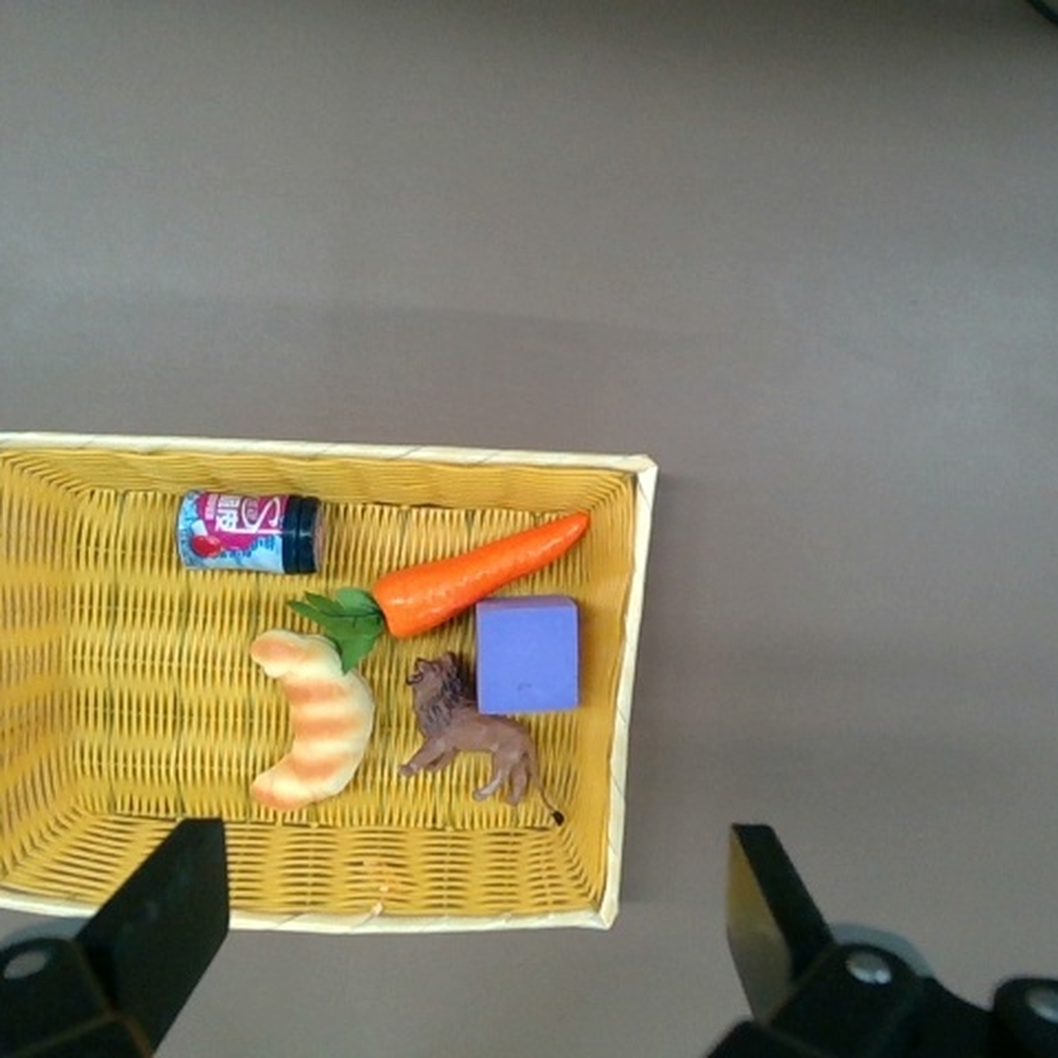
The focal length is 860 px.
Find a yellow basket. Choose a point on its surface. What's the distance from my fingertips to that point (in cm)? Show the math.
Where the fingertips would meet: at (487, 842), depth ~ 16.4 cm
Yellow basket: at (56, 472), depth ~ 50.1 cm
Forward = object depth - fingertip depth = 50.1 - 16.4 = 33.7 cm
Right of the fingertips ~ -27.7 cm
Down from the fingertips ~ -9.5 cm
Total distance = sqrt(forward**2 + right**2 + down**2) = sqrt(33.7**2 + (-27.7)**2 + (-9.5)**2) = 44.6 cm
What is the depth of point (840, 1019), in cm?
9.5
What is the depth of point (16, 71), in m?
0.506
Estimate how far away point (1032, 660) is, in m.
0.589
